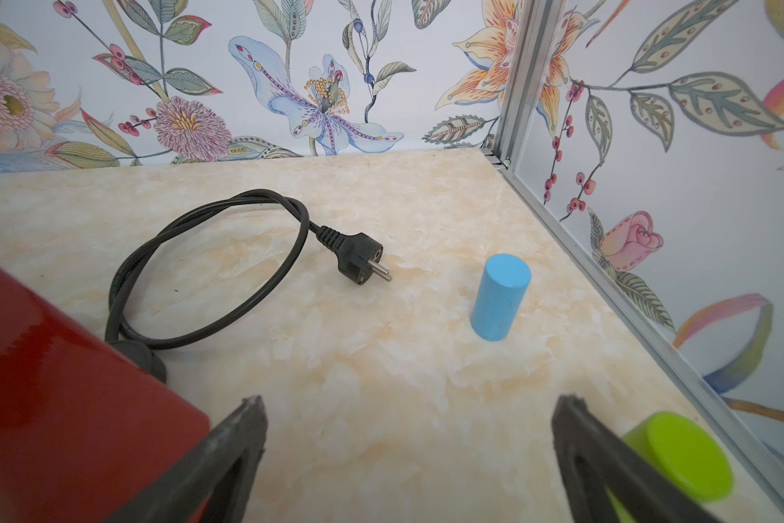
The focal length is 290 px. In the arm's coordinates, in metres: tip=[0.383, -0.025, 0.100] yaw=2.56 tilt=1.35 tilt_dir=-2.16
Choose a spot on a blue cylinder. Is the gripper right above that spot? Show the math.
Blue cylinder: pixel (506, 275)
Where the gripper would land: (404, 498)
Gap right in the picture ≈ 0.064 m
Gap up in the picture ≈ 0.096 m
Picture right, in the arm's axes = (cos(yaw), sin(yaw)) = (cos(2.56), sin(2.56)) = (-0.836, 0.549)
Picture up, in the arm's axes = (-sin(yaw), cos(yaw)) = (-0.549, -0.836)
Move = gap right · picture right + gap up · picture up = 0.064 · (-0.836, 0.549) + 0.096 · (-0.549, -0.836) = (-0.106, -0.045) m
New position = tip + move = (0.383, -0.025) + (-0.106, -0.045) = (0.277, -0.070) m
Length of the move = √((-0.106)² + (-0.045)²) = 0.115 m
Lined up (within 0.02 m)? 0.115 ≥ 0.02, so no
